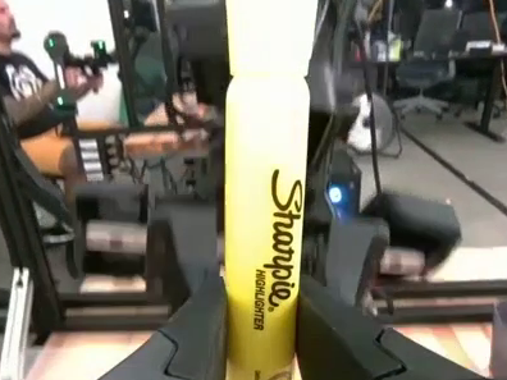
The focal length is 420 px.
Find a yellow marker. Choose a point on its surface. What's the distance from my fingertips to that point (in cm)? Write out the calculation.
Where the fingertips would meet: pixel (267, 297), depth: about 10.9 cm
Yellow marker: pixel (270, 42), depth: about 7.4 cm
Ahead = object depth - fingertip depth = 7.4 - 10.9 = -3.5 cm
Right of the fingertips: about -0.3 cm
Down from the fingertips: about -5.1 cm
Distance = sqrt(ahead^2 + right^2 + down^2) = sqrt((-3.5)^2 + (-0.3)^2 + (-5.1)^2) = 6.2 cm
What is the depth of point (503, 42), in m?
4.009
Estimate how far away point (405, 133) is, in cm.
436.7
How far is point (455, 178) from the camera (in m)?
3.199
